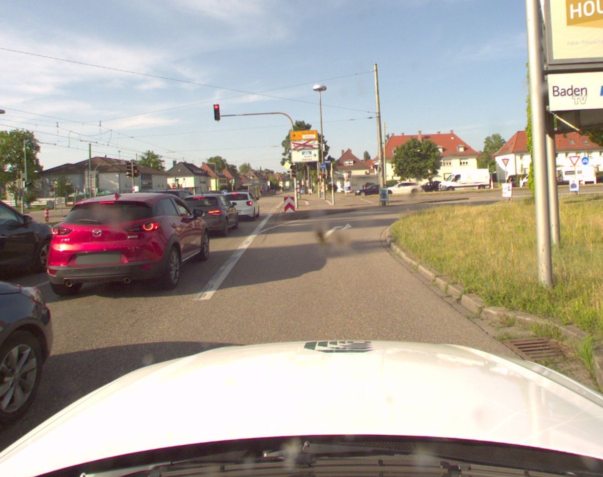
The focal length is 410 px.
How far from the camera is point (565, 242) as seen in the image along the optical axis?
287 inches

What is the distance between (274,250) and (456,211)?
10.4 metres

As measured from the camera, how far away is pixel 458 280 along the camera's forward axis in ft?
19.2

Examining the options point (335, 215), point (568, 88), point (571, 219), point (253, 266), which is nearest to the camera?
point (568, 88)

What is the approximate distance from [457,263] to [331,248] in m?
4.10

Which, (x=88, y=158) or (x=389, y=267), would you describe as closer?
(x=389, y=267)

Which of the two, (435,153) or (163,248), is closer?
(163,248)

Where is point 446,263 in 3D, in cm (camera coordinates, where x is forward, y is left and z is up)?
(687, -248, -41)

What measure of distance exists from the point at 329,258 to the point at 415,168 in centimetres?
6145

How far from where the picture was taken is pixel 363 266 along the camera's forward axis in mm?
7897

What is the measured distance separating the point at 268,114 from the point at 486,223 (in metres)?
19.8

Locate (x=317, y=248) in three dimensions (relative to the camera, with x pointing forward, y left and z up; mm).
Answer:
(10479, -447, -234)

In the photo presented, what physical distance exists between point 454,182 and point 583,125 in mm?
40807

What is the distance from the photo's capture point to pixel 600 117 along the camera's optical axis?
666cm

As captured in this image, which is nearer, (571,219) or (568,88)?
(568,88)

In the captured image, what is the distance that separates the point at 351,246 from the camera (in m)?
10.6

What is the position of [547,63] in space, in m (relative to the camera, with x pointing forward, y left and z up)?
(4.73, -3.12, 2.17)

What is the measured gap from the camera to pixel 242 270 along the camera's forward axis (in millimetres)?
8031

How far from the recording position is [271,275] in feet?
24.3

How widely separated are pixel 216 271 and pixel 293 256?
1.84 m

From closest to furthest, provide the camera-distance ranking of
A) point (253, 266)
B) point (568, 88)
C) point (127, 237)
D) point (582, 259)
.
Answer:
1. point (568, 88)
2. point (127, 237)
3. point (582, 259)
4. point (253, 266)

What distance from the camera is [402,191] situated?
4577cm

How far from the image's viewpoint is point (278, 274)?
7490 mm
